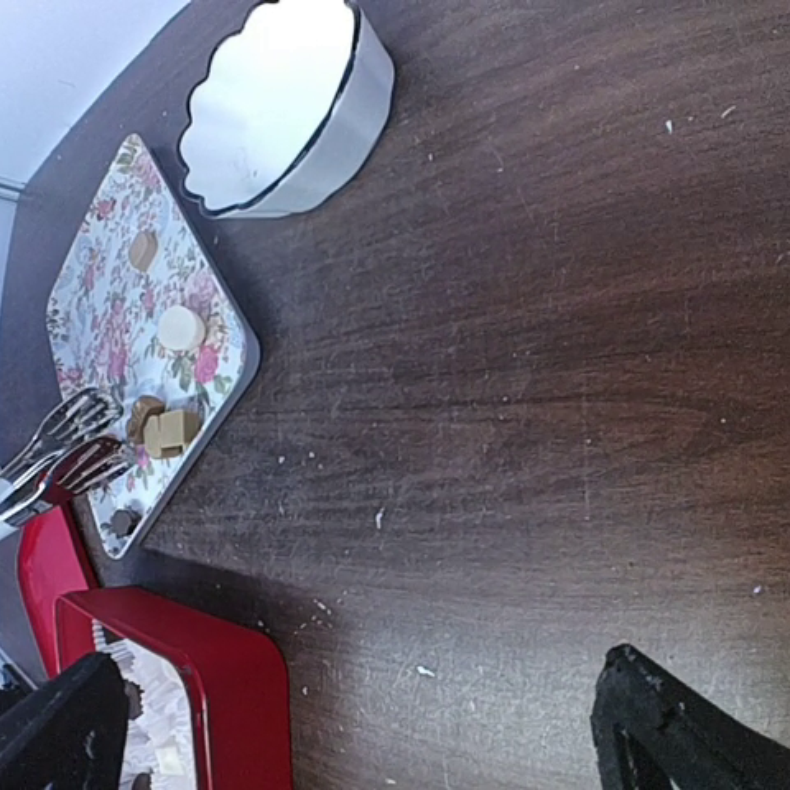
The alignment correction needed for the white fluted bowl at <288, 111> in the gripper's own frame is 3.8 centimeters left and 11.8 centimeters up.
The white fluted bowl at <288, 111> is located 30.1 centimeters from the end effector's fingertips.
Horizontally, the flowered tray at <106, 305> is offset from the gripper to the left.
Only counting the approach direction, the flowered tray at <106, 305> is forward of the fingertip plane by 36.1 centimeters.
